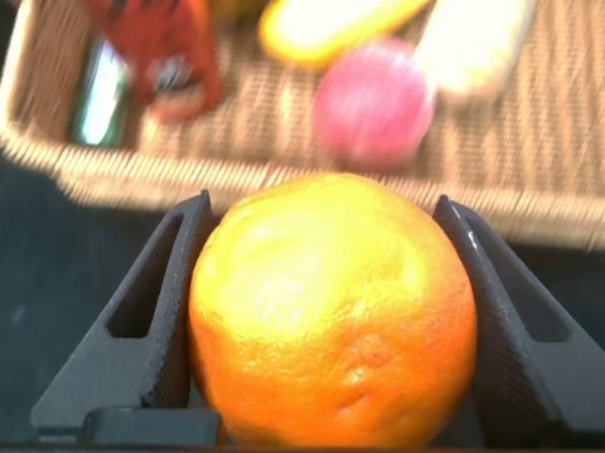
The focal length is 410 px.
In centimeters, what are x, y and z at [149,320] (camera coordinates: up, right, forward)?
(-2.0, -3.3, 8.7)

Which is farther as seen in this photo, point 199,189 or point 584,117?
point 584,117

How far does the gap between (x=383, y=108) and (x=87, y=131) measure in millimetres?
172

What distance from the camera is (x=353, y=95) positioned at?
0.694 ft

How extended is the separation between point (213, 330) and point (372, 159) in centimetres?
17.2

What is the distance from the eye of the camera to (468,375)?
86 millimetres

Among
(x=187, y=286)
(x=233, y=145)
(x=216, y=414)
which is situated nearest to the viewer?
(x=216, y=414)

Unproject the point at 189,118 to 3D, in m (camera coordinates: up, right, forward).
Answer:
(0.069, -0.072, 0.260)

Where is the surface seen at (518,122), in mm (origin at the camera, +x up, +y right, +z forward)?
(74, 153, 294)

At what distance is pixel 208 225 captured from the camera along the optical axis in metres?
0.115

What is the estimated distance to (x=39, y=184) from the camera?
10.03 inches

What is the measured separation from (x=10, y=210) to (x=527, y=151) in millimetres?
345

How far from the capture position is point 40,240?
0.247 meters

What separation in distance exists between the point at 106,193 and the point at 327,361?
0.704 feet

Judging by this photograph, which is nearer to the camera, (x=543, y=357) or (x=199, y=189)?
(x=543, y=357)

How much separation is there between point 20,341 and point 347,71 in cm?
24.3

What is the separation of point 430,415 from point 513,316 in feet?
0.085

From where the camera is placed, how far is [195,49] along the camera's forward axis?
206mm

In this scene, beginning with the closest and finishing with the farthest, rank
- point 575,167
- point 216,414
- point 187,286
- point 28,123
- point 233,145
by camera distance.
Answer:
point 216,414
point 187,286
point 28,123
point 233,145
point 575,167

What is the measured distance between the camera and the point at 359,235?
0.081m

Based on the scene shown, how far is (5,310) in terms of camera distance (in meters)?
0.237

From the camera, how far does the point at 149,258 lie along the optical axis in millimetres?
96

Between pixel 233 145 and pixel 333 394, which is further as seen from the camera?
pixel 233 145
